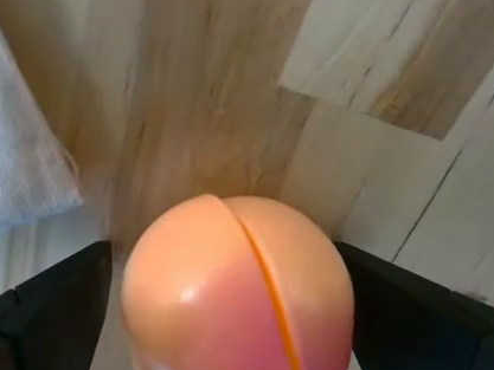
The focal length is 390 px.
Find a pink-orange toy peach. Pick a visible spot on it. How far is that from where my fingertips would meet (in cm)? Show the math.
Where the fingertips would meet: pixel (228, 263), depth ~ 11.0 cm
Pink-orange toy peach: pixel (238, 292), depth ~ 7.5 cm
Ahead = object depth - fingertip depth = 7.5 - 11.0 = -3.5 cm
Right of the fingertips ~ -0.1 cm
Down from the fingertips ~ 0.0 cm
Total distance = sqrt(ahead**2 + right**2 + down**2) = sqrt((-3.5)**2 + (-0.1)**2 + 0.0**2) = 3.5 cm
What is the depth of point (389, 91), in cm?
9.0
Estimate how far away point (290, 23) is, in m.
0.08
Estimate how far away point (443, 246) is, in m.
0.11
